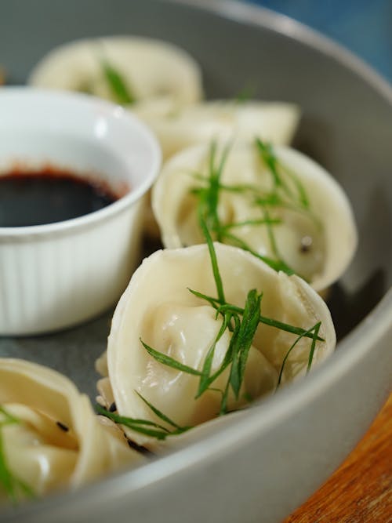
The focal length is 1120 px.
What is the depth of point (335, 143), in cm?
32.7
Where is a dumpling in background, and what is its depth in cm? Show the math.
Pixel: (259, 207)
Edge pixels: (158, 177), (356, 237)
Apparent span = √((356 − 158)² + (237 − 177)²) = 207 px
True span ≈ 5.4 cm
Distance = focal length × true span ÷ apparent span = 1120 × 5.4 ÷ 207 = 29.2 cm
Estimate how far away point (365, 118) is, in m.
0.315
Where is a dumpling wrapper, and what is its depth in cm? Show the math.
Pixel: (197, 331)
Edge pixels: (103, 366), (319, 298)
Apparent span = √((319 − 103)² + (366 − 298)²) = 226 px
True span ≈ 4.9 cm
Distance = focal length × true span ÷ apparent span = 1120 × 4.9 ÷ 226 = 24.3 cm
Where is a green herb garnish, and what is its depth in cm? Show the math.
Pixel: (239, 337)
Edge pixels: (219, 412), (250, 290)
Apparent span = √((250 − 219)² + (412 − 290)²) = 126 px
True span ≈ 2.7 cm
Distance = focal length × true span ÷ apparent span = 1120 × 2.7 ÷ 126 = 24.0 cm
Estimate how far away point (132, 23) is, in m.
0.375
